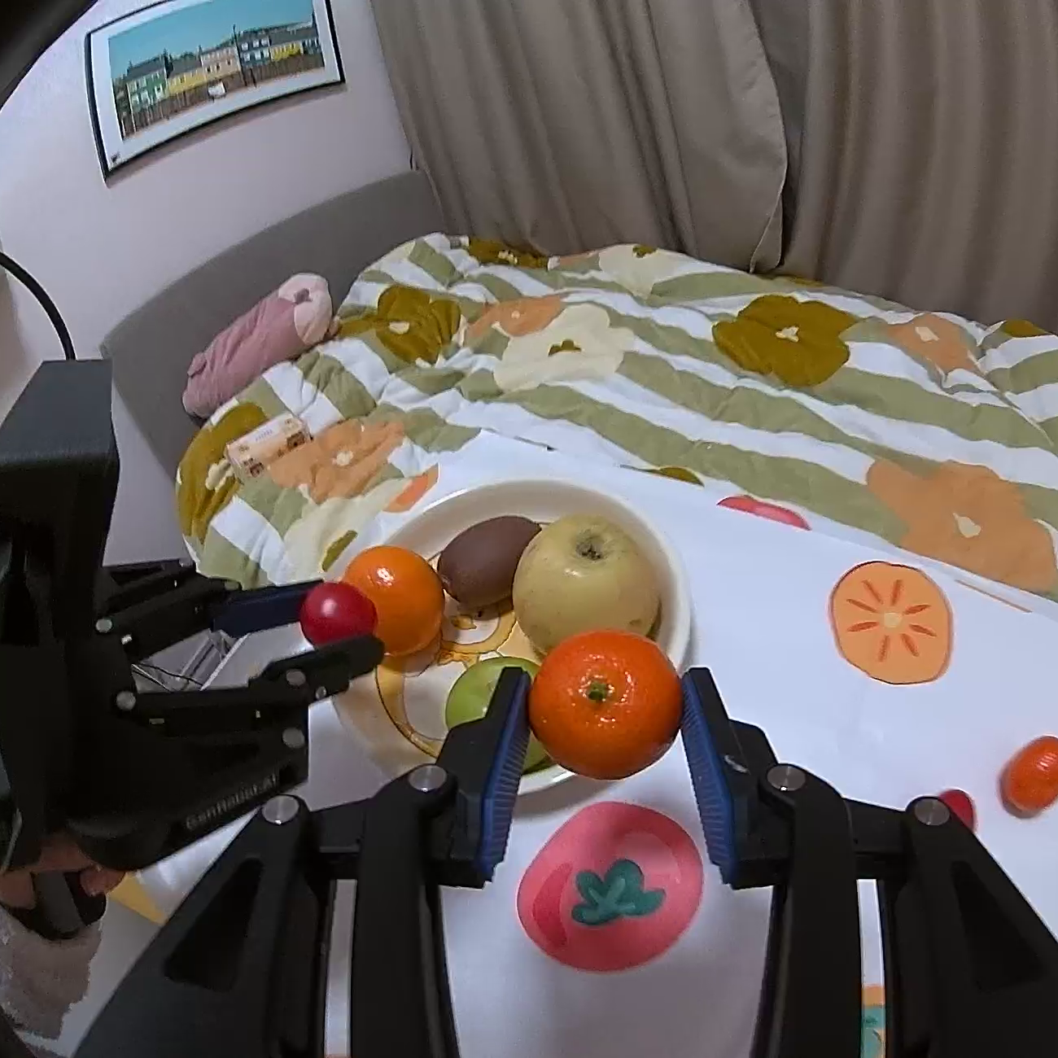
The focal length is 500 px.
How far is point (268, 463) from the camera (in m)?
0.707
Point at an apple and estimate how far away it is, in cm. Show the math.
Pixel: (583, 574)
Edge pixels: (513, 592), (652, 567)
Size in pixels = sqrt((652 - 513)^2 + (592 - 567)^2) = 141 px
Actual size: about 6.5 cm
Depth = focal length * actual size / size in pixels = 500 * 6.5 / 141 = 23.0 cm
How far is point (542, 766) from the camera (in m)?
0.205
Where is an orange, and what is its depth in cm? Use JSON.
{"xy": [605, 692], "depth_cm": 10.7}
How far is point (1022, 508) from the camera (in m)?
0.477
